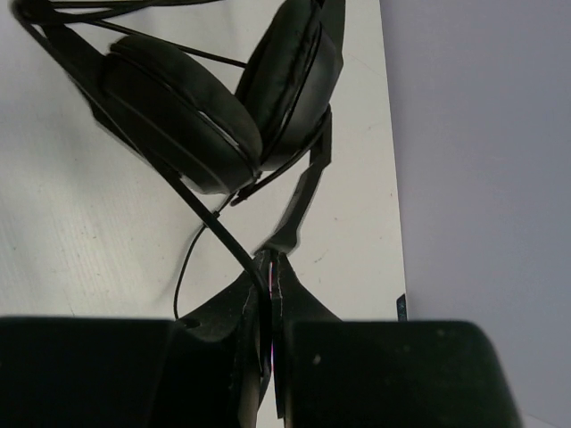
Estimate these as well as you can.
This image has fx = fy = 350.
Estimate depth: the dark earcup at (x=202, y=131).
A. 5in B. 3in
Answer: A
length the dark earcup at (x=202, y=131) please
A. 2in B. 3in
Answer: B
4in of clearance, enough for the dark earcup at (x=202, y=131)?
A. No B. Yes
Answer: B
